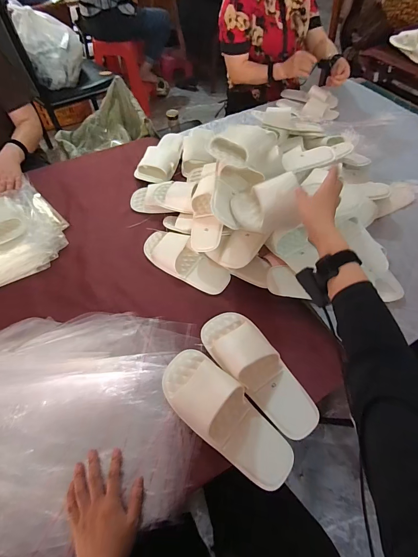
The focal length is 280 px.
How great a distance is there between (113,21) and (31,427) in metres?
2.16

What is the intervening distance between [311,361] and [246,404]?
0.16 meters

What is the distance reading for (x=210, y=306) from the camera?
0.66 metres

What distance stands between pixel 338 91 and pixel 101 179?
37.09 inches

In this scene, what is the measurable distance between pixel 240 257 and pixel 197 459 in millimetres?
393

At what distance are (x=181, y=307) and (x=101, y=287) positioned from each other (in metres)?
0.19

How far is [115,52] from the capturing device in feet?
6.11

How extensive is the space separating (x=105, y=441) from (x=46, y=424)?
104mm

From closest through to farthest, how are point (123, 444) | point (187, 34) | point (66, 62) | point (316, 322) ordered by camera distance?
point (123, 444) < point (316, 322) < point (66, 62) < point (187, 34)

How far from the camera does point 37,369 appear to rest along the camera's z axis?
51.8 cm

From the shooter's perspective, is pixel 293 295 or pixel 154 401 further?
pixel 293 295

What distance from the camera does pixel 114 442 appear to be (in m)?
0.49

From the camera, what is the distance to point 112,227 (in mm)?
763

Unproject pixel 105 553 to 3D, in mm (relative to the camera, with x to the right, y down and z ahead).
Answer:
(-143, 381, 393)

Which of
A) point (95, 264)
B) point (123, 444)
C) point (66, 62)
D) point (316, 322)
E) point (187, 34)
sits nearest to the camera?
point (123, 444)

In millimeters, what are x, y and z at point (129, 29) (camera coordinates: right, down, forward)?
(-489, -1534, 1750)

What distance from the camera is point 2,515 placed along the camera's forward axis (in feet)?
1.39

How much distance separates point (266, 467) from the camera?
1.537 feet

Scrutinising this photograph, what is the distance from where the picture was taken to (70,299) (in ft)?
2.17

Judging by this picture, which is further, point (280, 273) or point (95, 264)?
point (95, 264)

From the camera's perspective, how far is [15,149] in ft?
2.81

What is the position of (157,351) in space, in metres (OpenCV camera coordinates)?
(-0.105, 0.149, 0.581)
